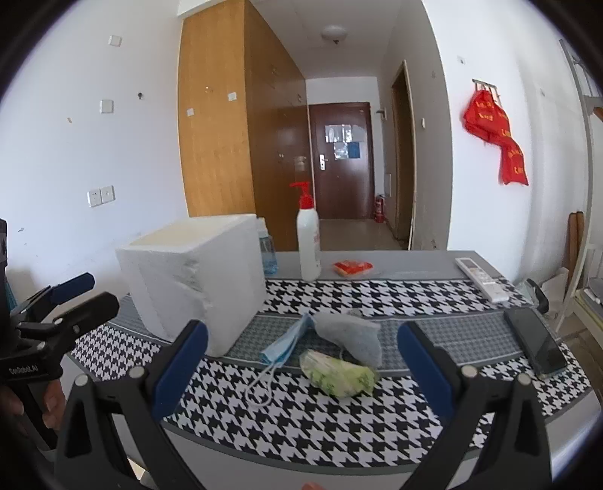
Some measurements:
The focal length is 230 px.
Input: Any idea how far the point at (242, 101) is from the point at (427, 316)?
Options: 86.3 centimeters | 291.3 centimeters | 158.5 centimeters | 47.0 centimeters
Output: 158.5 centimeters
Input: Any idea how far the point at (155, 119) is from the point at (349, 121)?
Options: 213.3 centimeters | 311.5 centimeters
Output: 311.5 centimeters
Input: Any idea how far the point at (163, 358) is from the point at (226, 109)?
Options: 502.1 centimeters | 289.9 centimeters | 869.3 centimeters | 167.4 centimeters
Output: 167.4 centimeters
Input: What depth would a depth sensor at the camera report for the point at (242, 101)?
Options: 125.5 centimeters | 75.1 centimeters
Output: 125.5 centimeters
